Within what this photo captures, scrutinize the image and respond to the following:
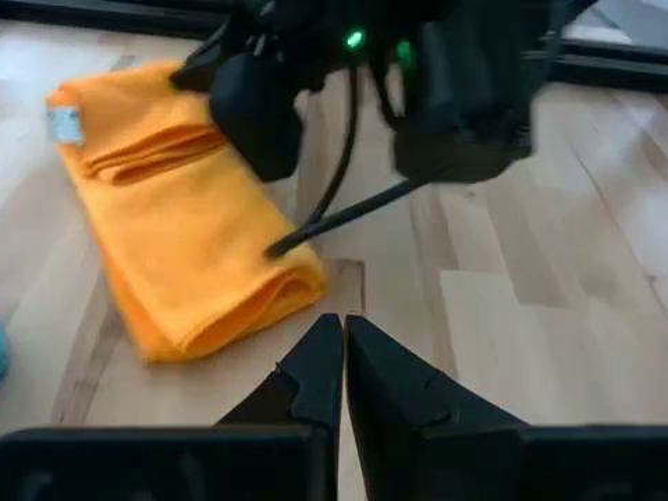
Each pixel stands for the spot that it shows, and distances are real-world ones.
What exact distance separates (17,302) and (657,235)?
1.328ft

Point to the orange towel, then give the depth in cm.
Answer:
[180,230], 24.8 cm

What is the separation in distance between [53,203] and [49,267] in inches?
2.16

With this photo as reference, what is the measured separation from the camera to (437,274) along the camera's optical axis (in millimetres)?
273

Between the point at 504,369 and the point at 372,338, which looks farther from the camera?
the point at 504,369

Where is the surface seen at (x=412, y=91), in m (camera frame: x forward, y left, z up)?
(0.209, -0.035, 0.073)

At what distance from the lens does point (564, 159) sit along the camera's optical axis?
384 millimetres

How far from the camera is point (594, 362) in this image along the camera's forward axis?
0.246 metres

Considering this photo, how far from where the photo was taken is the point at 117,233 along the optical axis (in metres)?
0.240

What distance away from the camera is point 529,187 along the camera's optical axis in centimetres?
34.9

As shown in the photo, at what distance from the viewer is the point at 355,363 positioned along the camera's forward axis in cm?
8.7

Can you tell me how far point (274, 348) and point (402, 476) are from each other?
0.537 feet

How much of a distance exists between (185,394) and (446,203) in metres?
0.213

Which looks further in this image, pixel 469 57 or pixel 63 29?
pixel 63 29

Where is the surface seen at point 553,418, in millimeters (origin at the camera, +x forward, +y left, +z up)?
(219, -103, -80)

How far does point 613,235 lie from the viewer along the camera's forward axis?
322mm

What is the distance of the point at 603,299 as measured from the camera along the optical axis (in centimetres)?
27.8

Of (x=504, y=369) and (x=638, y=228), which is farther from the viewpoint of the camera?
(x=638, y=228)
